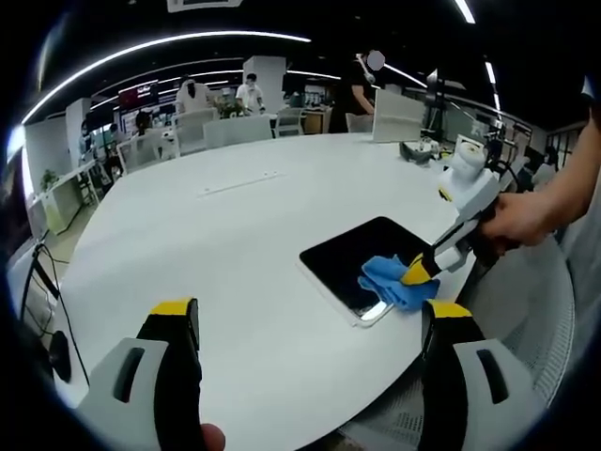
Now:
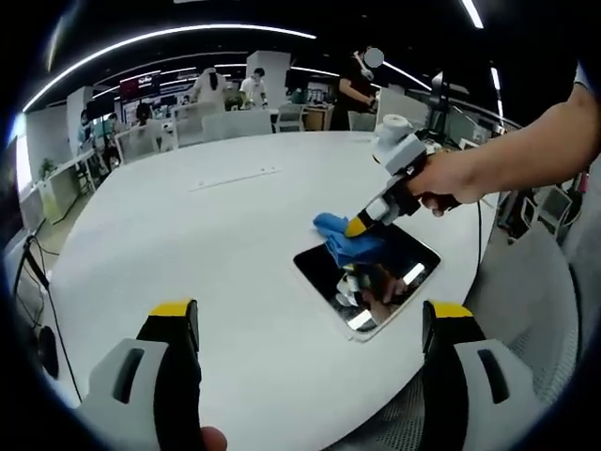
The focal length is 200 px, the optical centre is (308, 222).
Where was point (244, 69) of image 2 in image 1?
[241, 74]
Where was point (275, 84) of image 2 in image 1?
[272, 88]
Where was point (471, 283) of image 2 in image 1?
[467, 277]
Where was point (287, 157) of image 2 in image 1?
[289, 161]
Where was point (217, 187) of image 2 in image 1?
[223, 192]
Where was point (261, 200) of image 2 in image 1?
[266, 203]
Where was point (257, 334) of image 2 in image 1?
[268, 324]
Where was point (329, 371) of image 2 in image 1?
[336, 356]
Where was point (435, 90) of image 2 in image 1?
[430, 87]
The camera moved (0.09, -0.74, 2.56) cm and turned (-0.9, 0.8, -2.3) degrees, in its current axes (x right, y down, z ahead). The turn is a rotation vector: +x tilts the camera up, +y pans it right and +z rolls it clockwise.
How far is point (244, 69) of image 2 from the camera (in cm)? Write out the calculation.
In image 1: (241, 74)
Lens distortion: too large to triangulate
Depth by eye ≈ 409.8 cm
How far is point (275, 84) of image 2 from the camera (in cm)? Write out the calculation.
In image 1: (272, 88)
Lens distortion: too large to triangulate
Depth by eye ≈ 426.3 cm
